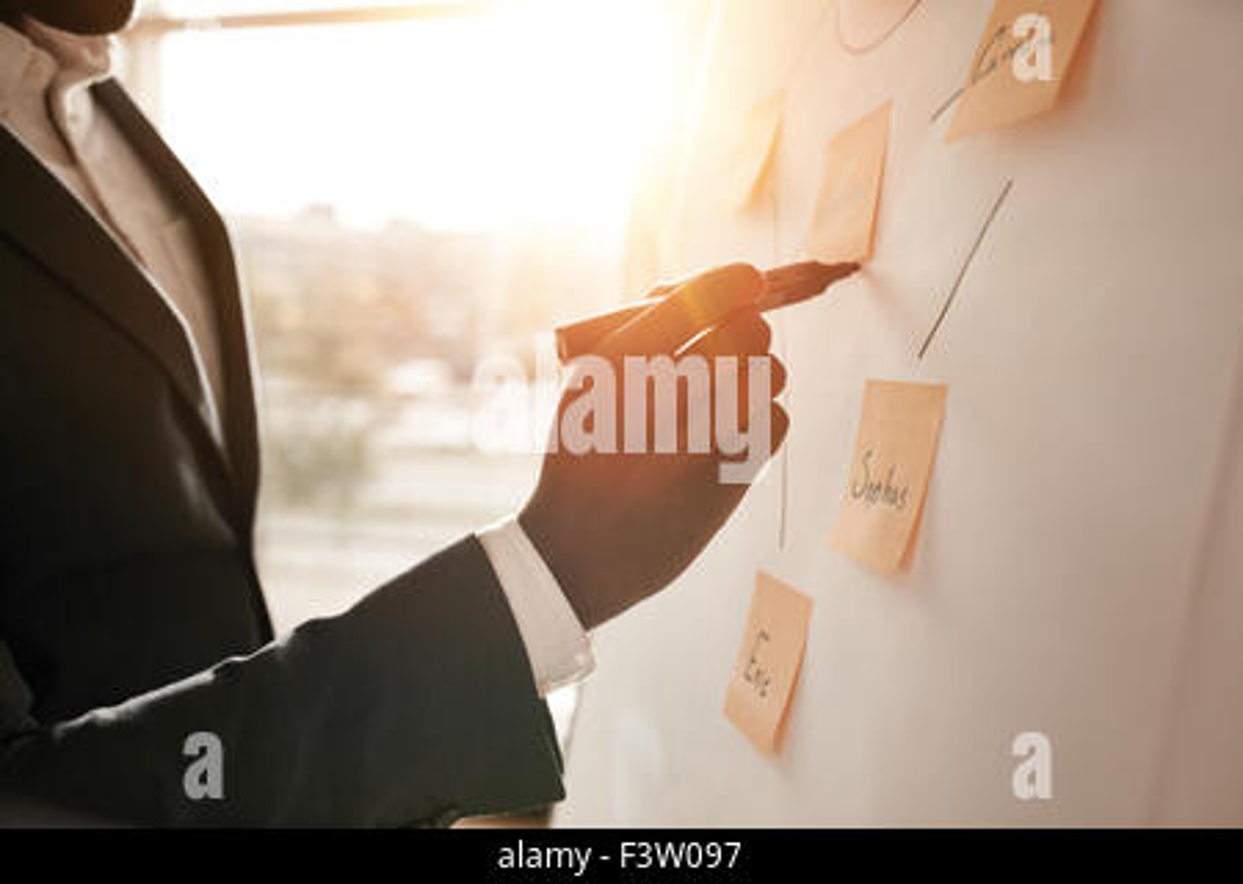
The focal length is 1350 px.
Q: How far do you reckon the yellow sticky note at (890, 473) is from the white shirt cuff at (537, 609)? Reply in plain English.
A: I get 15.3 cm.
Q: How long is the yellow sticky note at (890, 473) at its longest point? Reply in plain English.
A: Roughly 7.5 cm at its longest.
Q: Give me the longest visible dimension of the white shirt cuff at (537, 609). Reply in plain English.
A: close to 7.0 cm
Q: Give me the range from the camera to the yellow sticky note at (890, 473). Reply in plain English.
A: I'd estimate 55.0 cm.
